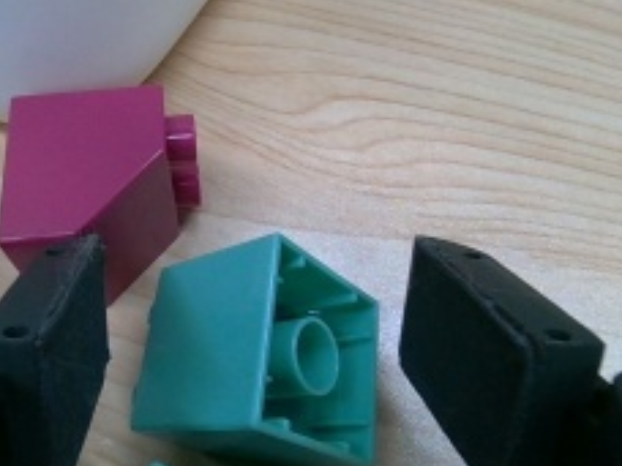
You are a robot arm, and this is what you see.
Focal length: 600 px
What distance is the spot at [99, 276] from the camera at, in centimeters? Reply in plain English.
The z-distance from the camera to the spot at [99, 276] is 8.3 centimeters.
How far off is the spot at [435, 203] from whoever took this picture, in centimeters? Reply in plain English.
The z-distance from the camera to the spot at [435, 203] is 14.1 centimeters.
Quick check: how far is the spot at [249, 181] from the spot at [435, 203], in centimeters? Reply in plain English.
The actual distance between the spot at [249, 181] and the spot at [435, 203] is close to 4.2 centimeters.
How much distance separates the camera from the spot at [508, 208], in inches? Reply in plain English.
Along the camera's viewing axis, the spot at [508, 208] is 5.6 inches out.
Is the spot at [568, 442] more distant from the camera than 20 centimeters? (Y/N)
N
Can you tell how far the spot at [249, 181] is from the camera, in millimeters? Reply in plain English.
The z-distance from the camera to the spot at [249, 181] is 138 millimeters.
